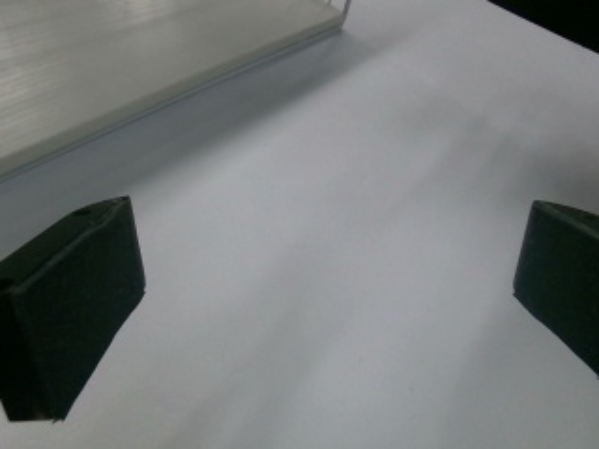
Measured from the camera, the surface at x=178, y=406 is 15.6 cm away.
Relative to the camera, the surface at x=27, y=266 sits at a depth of 6.4 cm.
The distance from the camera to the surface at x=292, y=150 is 25.6 cm.
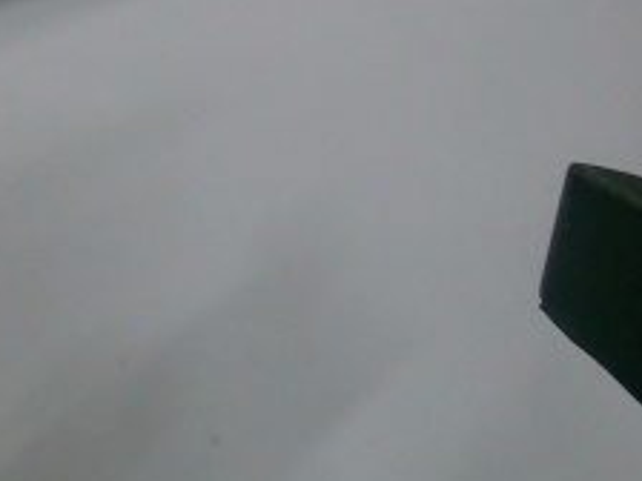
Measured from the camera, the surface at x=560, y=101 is 25.0 cm away.
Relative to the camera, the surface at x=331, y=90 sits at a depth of 22.0 cm.
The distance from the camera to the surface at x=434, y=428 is 16.6 cm.
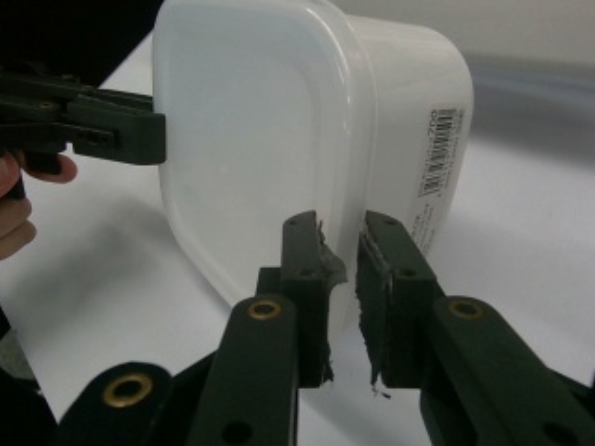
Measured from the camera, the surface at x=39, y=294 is 31.0 cm away.
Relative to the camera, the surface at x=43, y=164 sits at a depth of 23.4 cm.
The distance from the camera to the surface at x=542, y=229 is 17.1 cm.
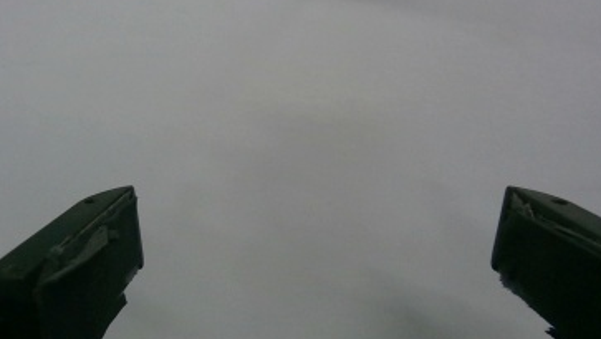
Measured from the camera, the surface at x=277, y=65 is 19.5 cm away.
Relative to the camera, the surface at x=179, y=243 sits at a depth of 14.2 cm.
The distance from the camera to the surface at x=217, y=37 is 21.1 cm.
